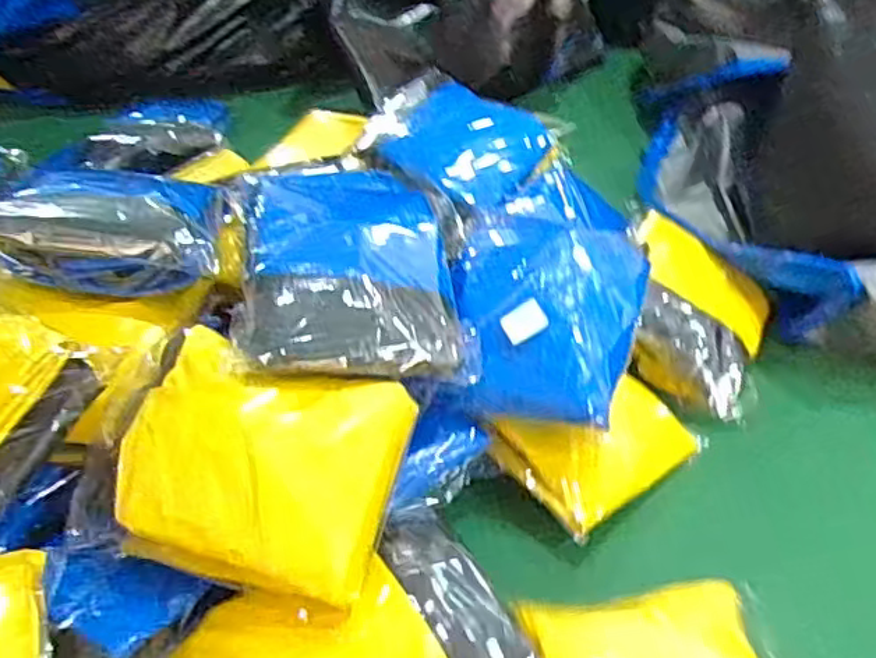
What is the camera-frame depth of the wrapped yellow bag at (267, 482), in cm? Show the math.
Edge pixels: (121, 438), (384, 514)
Physical size across the line of sight ≈ 23.4 cm
Apparent size = √((384 − 121)² + (514 − 438)²) = 274 px
Focal length ≈ 800 px
Depth = focal length × physical size / apparent size = 800 × 23.4 / 274 = 68.3 cm
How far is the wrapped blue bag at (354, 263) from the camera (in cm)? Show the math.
Edge pixels: (230, 335), (474, 335)
Physical size across the line of sight ≈ 25.4 cm
Apparent size = 474 − 230 = 244 px
Depth = focal length × physical size / apparent size = 800 × 25.4 / 244 = 83.3 cm
